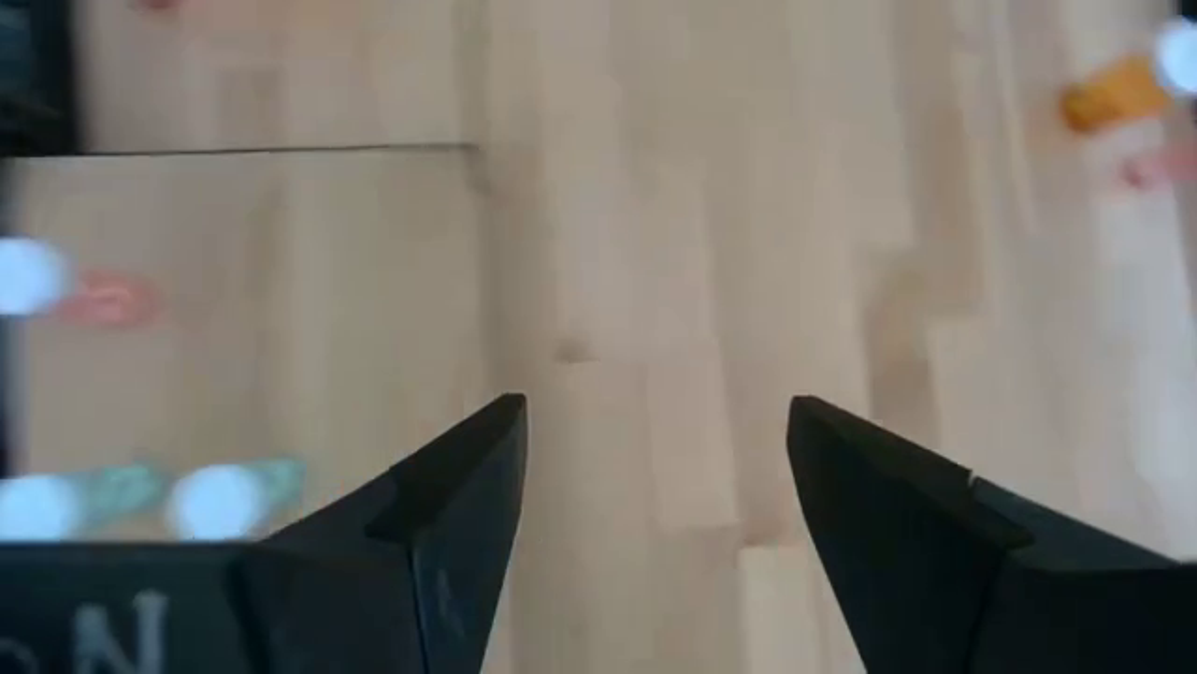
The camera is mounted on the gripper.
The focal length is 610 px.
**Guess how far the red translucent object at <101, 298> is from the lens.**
about 10.3 in

